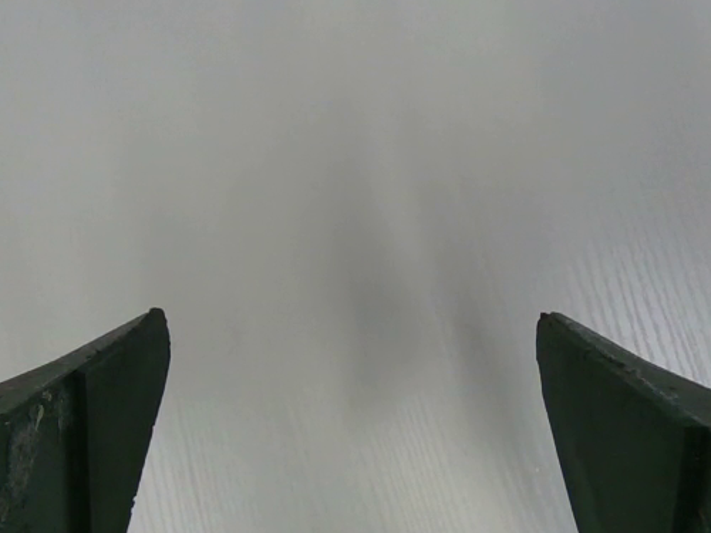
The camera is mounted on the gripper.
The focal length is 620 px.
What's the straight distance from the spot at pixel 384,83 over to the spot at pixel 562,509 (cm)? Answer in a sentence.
From the spot at pixel 384,83 to the spot at pixel 562,509 it is 19.1 centimetres.

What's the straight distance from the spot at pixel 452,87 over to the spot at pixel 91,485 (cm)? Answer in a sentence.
From the spot at pixel 452,87 to the spot at pixel 91,485 it is 21.3 centimetres.

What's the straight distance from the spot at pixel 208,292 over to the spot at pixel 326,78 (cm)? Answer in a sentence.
From the spot at pixel 208,292 to the spot at pixel 326,78 it is 11.1 centimetres.

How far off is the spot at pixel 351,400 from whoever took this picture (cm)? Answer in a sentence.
In this image, the depth of the spot at pixel 351,400 is roughly 26.3 centimetres.

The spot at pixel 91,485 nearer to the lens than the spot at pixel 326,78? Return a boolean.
true

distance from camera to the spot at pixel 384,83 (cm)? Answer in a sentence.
The spot at pixel 384,83 is at a depth of 27.1 centimetres.

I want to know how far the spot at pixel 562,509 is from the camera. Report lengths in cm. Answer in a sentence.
From the look of it, the spot at pixel 562,509 is 24.1 centimetres from the camera.

